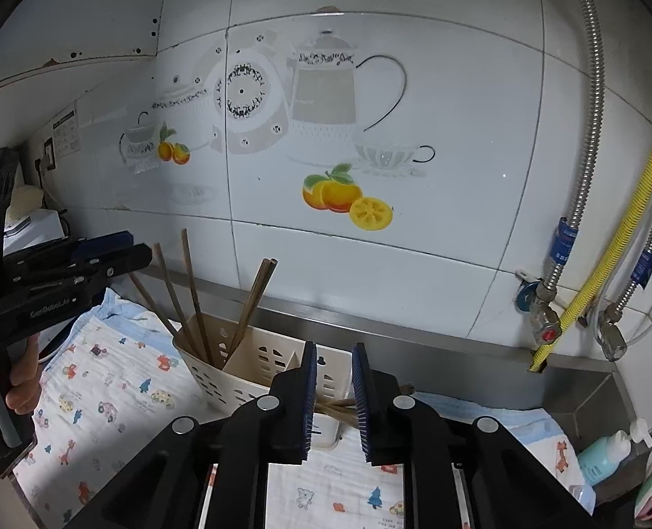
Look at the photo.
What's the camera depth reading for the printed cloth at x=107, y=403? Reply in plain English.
It's 0.300 m away.
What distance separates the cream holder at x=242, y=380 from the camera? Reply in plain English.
It's about 0.235 m away.
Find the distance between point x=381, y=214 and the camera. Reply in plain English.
The camera is 0.284 m from point x=381, y=214.
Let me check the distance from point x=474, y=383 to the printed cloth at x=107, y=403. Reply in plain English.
That's roughly 0.575 m.
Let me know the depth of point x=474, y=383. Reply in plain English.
0.330 m.
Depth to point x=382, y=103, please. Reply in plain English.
0.227 m, roughly.
